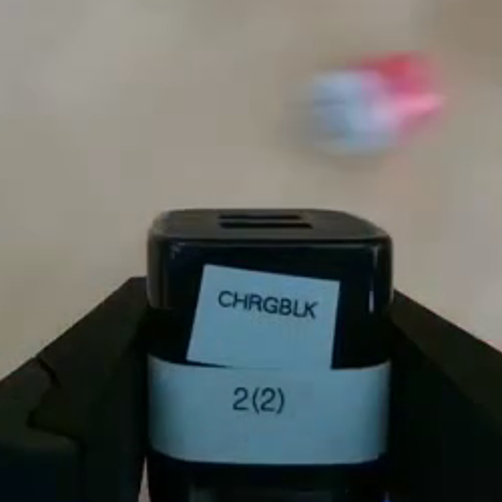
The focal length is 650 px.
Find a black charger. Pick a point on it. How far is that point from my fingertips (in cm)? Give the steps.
Where the fingertips would meet: pixel (250, 307), depth ≈ 11.0 cm
Black charger: pixel (268, 328), depth ≈ 7.9 cm
Ahead = object depth − fingertip depth = 7.9 − 11.0 = -3.1 cm
Right of the fingertips ≈ -0.1 cm
Down from the fingertips ≈ -0.3 cm
Straight-line distance = √(ahead² + right² + down²) = √((-3.1)² + (-0.1)² + (-0.3)²) = 3.1 cm
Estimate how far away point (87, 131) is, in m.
0.224
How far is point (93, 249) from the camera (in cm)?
22.1
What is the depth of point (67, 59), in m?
0.223
